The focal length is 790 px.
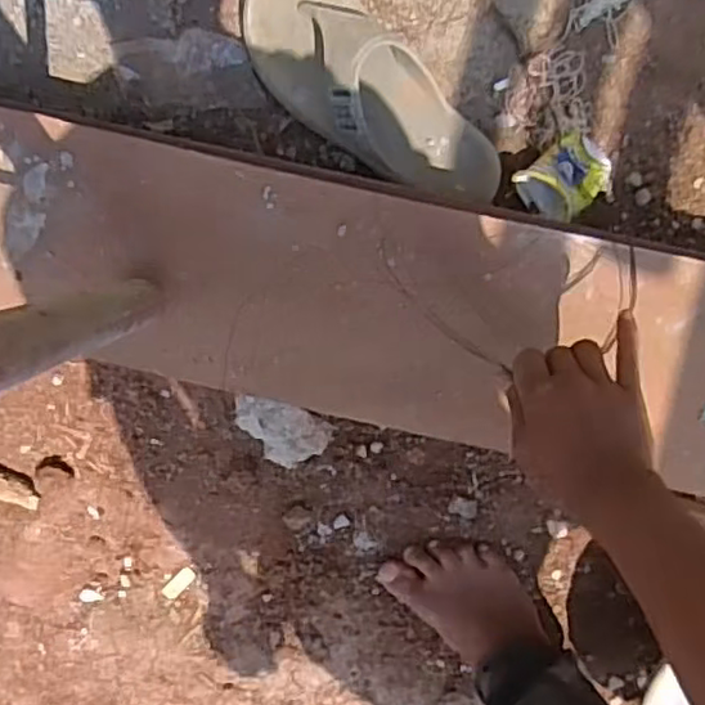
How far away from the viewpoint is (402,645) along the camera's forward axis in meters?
0.86

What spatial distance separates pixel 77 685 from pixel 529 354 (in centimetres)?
64.4

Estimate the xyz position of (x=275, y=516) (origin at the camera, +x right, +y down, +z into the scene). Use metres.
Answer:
(-0.082, 0.175, 0.839)

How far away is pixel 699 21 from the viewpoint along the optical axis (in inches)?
29.84

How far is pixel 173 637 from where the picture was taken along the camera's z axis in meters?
0.87

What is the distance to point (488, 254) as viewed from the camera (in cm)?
65.9

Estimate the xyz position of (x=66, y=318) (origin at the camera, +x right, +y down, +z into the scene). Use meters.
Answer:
(-0.177, -0.021, 0.484)

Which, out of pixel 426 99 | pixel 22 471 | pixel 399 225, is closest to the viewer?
pixel 399 225

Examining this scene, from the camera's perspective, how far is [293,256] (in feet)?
2.21

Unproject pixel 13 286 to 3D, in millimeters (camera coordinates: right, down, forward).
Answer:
(-297, -58, 686)

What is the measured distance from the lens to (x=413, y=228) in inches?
25.41

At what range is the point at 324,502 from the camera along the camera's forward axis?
84.4cm

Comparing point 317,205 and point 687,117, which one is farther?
point 687,117

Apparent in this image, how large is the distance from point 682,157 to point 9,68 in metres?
0.68

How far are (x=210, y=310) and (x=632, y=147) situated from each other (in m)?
0.45

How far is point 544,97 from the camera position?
2.549 feet

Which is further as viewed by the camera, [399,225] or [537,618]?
[537,618]

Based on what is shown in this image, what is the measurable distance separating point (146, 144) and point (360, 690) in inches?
24.21

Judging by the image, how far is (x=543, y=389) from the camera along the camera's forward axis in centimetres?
54.7

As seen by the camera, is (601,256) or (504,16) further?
(504,16)

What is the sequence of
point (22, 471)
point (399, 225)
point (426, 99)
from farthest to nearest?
point (22, 471), point (426, 99), point (399, 225)

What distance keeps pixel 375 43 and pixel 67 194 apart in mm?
298

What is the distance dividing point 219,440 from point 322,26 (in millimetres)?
420
